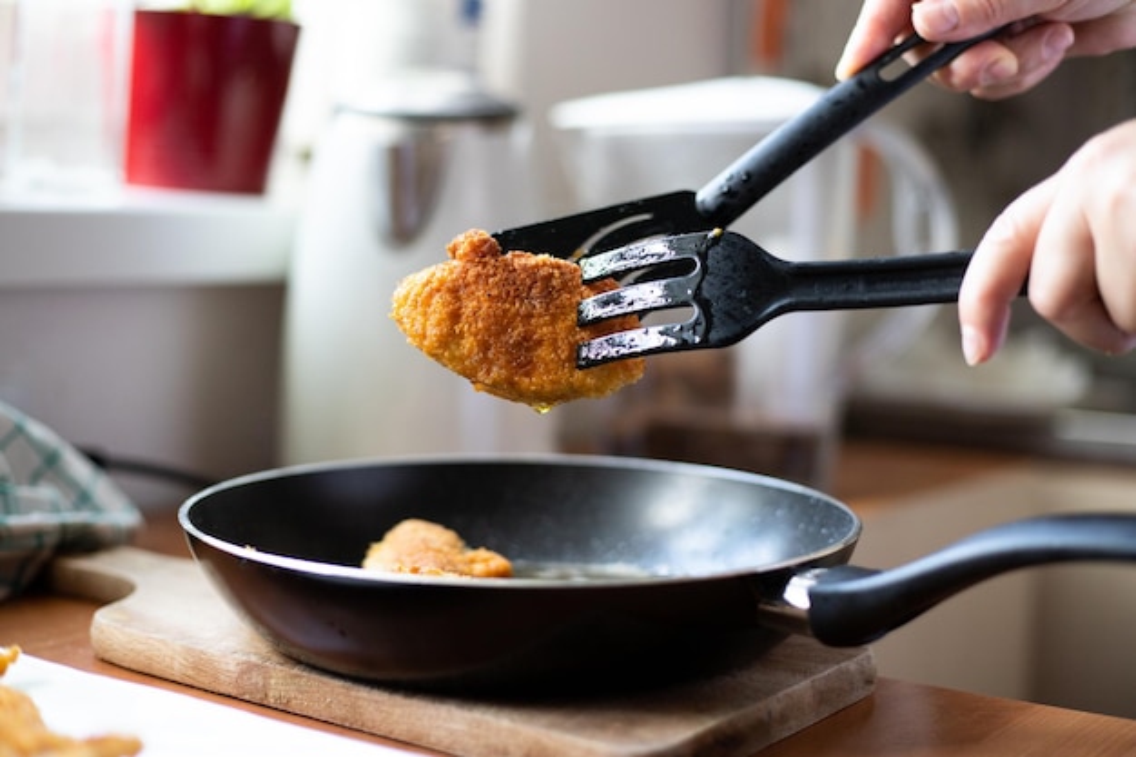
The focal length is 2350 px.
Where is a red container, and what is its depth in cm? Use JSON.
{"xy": [205, 100], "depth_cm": 149.0}
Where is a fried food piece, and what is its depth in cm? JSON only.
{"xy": [510, 324], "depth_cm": 102.2}
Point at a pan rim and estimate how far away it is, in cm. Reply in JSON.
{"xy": [505, 583], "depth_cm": 92.1}
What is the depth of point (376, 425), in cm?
144.3
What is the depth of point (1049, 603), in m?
1.901
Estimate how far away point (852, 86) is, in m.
1.079
